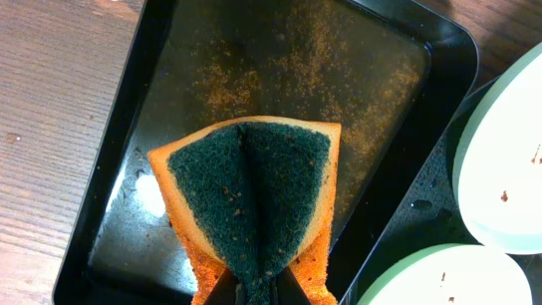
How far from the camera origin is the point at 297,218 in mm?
84

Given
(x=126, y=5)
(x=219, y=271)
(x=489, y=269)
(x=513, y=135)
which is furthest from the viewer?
(x=489, y=269)

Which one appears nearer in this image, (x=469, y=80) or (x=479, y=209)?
(x=469, y=80)

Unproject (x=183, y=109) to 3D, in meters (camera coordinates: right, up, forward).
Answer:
(-0.058, 0.029, 0.213)

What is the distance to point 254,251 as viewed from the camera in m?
0.08

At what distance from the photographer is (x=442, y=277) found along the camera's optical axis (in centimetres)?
28.6

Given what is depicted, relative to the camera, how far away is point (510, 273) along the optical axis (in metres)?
0.29

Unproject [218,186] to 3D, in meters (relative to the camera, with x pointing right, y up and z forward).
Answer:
(-0.014, -0.009, 0.085)

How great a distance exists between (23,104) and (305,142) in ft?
0.67

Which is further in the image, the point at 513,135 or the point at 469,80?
the point at 513,135

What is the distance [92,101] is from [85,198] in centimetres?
6.5

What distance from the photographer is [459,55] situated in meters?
0.20

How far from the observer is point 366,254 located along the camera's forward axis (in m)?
0.22

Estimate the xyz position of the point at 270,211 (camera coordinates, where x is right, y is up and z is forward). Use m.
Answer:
(0.000, -0.016, 0.085)

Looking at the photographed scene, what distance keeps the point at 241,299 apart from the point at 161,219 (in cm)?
17.7

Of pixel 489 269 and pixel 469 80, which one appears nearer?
pixel 469 80

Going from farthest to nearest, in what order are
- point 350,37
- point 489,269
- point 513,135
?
point 489,269
point 513,135
point 350,37

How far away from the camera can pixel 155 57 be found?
7.87 inches

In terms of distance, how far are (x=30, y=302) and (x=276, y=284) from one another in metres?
0.27

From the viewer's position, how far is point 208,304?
6.5cm

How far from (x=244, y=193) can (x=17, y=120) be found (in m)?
0.20

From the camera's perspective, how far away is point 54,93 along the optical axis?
20.1 centimetres

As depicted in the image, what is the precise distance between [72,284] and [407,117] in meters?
0.26
